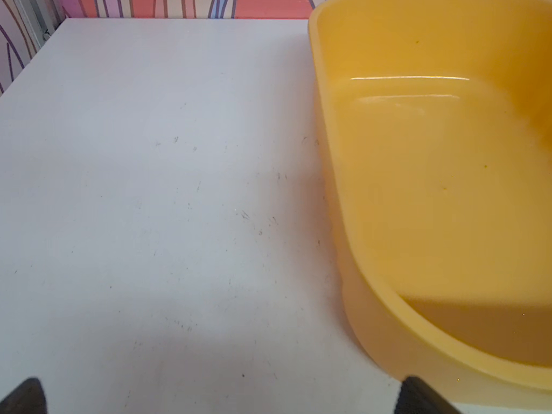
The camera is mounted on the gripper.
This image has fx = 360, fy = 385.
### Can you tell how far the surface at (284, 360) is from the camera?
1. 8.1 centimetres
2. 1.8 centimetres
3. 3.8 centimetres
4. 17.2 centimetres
4. 17.2 centimetres

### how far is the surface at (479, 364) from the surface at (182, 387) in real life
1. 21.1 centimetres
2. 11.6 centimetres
2. 11.6 centimetres

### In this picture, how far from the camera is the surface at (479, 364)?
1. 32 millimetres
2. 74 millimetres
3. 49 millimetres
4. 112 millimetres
4. 112 millimetres

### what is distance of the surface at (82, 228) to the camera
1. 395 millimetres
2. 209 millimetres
2. 209 millimetres

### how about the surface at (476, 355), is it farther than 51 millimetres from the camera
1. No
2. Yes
2. Yes

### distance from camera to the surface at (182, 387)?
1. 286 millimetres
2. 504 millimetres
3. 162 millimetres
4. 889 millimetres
3. 162 millimetres

